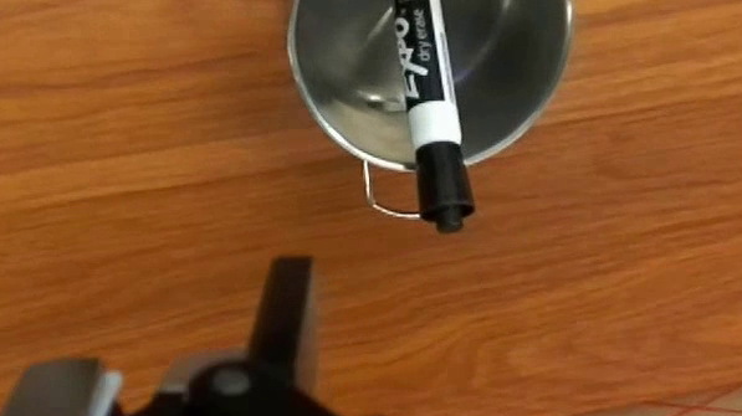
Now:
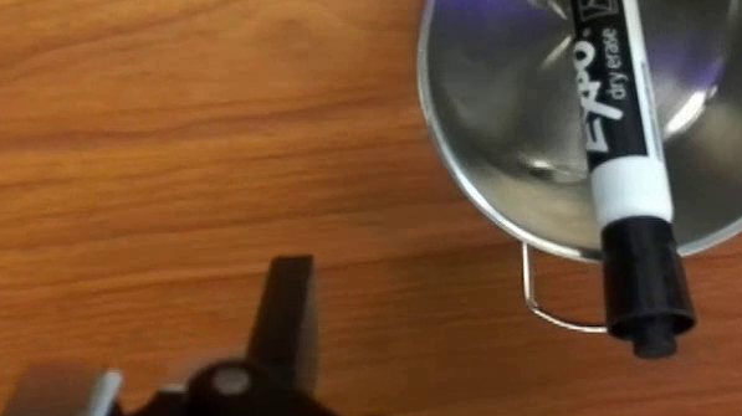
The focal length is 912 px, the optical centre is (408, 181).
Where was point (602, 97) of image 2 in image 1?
[414, 59]
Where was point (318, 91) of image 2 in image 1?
[206, 48]
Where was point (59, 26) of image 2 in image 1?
out of view
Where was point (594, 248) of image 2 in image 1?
[411, 162]
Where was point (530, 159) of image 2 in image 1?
[366, 94]
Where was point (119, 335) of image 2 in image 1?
[57, 241]
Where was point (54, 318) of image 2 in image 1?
[1, 230]
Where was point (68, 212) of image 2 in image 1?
[9, 148]
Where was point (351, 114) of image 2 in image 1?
[231, 65]
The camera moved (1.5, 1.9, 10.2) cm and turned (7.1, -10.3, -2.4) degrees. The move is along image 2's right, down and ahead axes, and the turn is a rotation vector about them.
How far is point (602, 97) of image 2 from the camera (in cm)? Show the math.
Same point in image 1: (414, 59)
Lens distortion: small
Corrected for the turn = (414, 59) rotated by (-7.1, 10.3, 2.4) degrees = (582, 176)
Parallax in y = 176 - 97 = 79 px
Pixels from centre = 176 - 181 = -5 px
Depth = (focal length * move down - pixels from centre * move ahead) / parallax = (912 * 1.9 - (-5) * 10.2) / 79 = (1732.8 - (-51)) / 79 = 1783.8 / 79 = 22.6 cm
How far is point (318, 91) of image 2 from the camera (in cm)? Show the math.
Same point in image 1: (206, 48)
Lens distortion: small
Corrected for the turn = (206, 48) rotated by (-7.1, 10.3, 2.4) degrees = (378, 159)
Parallax in y = 159 - 91 = 68 px
Pixels from centre = 159 - 181 = -22 px
Depth = (focal length * move down - pixels from centre * move ahead) / parallax = (912 * 1.9 - (-22) * 10.2) / 68 = (1732.8 - (-224.4)) / 68 = 1957.2 / 68 = 28.8 cm
